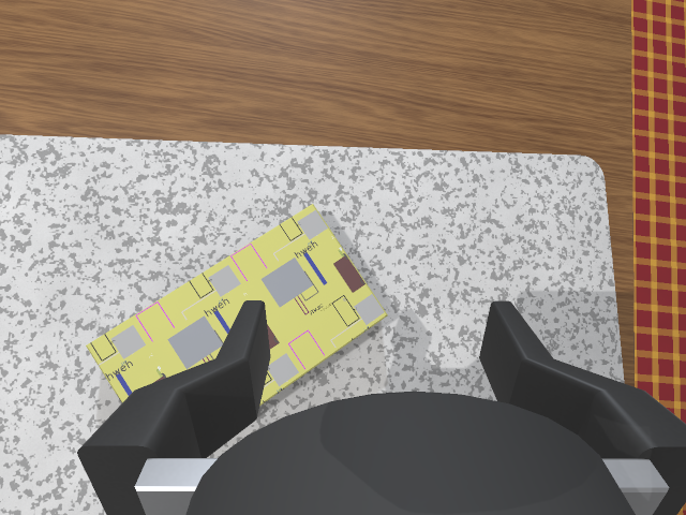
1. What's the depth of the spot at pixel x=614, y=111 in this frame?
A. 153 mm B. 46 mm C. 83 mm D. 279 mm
D
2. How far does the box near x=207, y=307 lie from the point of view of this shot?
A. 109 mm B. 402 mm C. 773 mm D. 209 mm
D
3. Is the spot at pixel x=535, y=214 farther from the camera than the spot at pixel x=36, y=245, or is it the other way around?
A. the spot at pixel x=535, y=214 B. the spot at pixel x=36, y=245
A
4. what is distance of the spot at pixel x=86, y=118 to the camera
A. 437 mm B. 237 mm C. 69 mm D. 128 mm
B
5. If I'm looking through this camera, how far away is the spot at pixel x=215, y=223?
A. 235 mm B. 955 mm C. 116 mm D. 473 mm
A
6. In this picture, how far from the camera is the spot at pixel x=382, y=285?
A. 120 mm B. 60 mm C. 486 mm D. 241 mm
D
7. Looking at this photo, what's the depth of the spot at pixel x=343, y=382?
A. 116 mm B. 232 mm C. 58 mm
B
